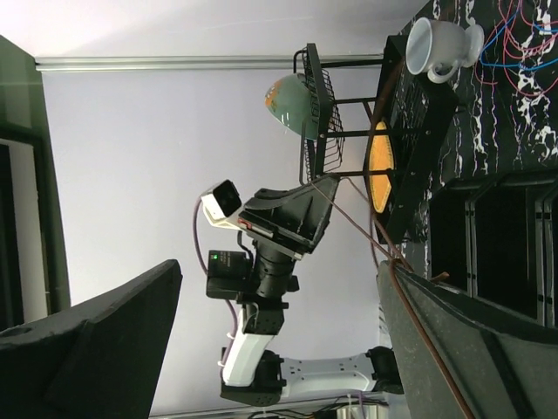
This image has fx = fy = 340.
> delta depth the surface at 233,143 vs the surface at 472,259?
49.9cm
> In this photo, does the surface at 398,194 lie less than 100cm from the point the shot was taken from? (Y/N)
Y
> Distance of the surface at 33,186 from camera < 400cm? (Y/N)
Y
> Nearer to camera: the surface at 397,210, or the surface at 141,133?
The surface at 397,210
> Straight-line distance, the surface at 233,143 to the surface at 324,270?
46.3cm
> Can you estimate how far the surface at 472,259 is from the surface at 398,194?
24.8cm
